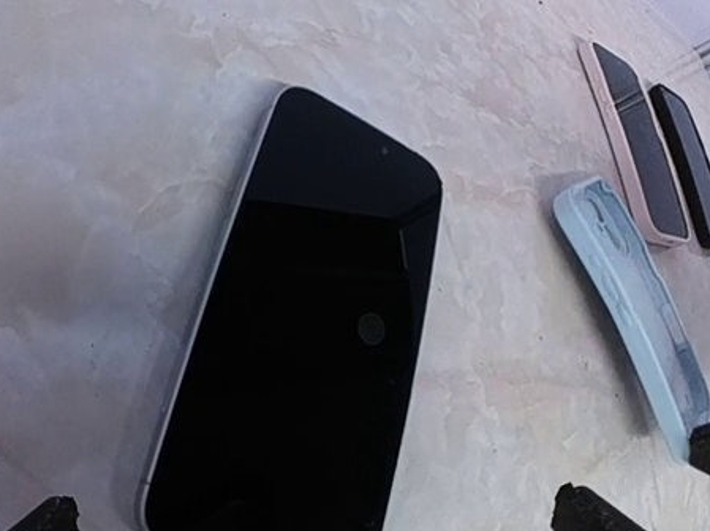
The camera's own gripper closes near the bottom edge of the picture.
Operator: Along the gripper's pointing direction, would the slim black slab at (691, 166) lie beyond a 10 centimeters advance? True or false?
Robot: True.
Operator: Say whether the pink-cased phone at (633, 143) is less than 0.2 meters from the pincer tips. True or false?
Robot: False.
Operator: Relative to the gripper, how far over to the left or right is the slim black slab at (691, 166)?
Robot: 31.9 centimeters right to line up with the slim black slab at (691, 166).
